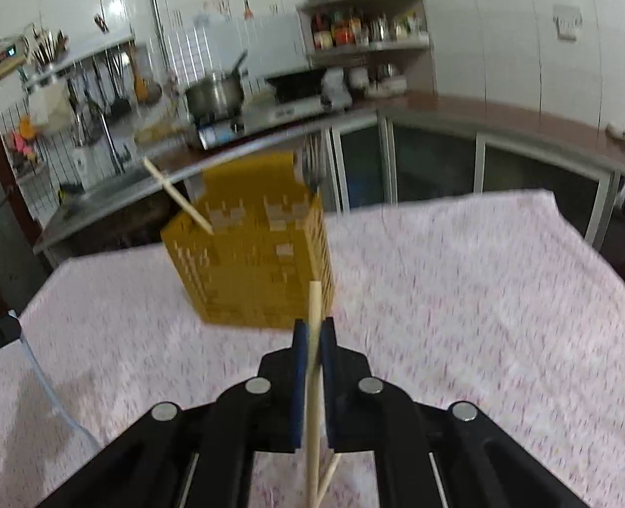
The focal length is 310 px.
<question>Which is nearer in depth, the spot at pixel (155, 34) or the wooden chopstick @ (313, 398)?</question>
<answer>the wooden chopstick @ (313, 398)</answer>
<question>Which is farther from the spot the photo was taken from, the spot at pixel (147, 19) or the spot at pixel (366, 324)?</question>
<answer>the spot at pixel (147, 19)</answer>
<question>please estimate depth for the spot at pixel (96, 434)
[centimetres]</question>
<answer>approximately 22.1 cm</answer>
